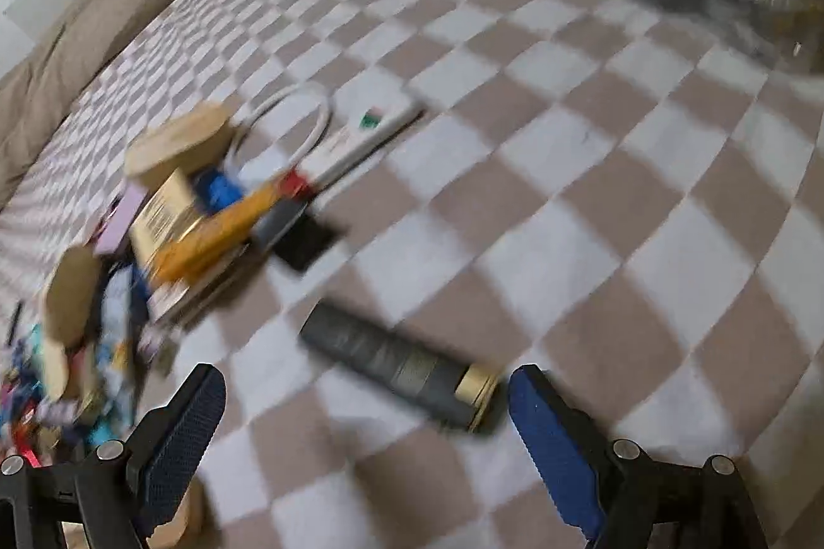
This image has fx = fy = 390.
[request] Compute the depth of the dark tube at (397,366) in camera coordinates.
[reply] Approximately 12.4 cm.
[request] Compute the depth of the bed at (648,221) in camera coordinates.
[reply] Approximately 11.2 cm.
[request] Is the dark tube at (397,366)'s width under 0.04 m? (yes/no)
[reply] yes
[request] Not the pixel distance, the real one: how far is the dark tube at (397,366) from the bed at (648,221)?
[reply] Around 10.3 cm.
